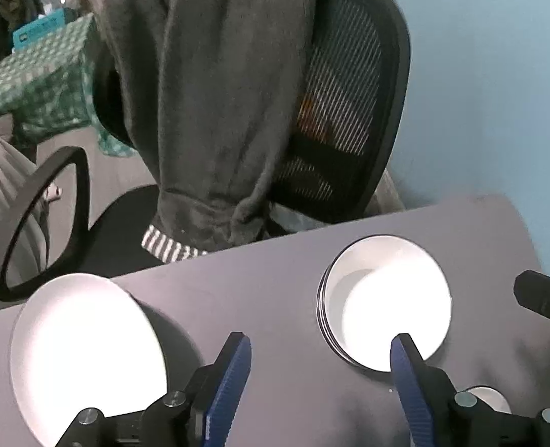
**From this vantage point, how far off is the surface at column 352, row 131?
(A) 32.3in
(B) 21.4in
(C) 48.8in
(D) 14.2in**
(D) 14.2in

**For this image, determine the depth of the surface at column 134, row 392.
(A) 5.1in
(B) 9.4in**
(B) 9.4in

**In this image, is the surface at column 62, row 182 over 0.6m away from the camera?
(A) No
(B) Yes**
(B) Yes

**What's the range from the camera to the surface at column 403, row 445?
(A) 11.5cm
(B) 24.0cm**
(B) 24.0cm

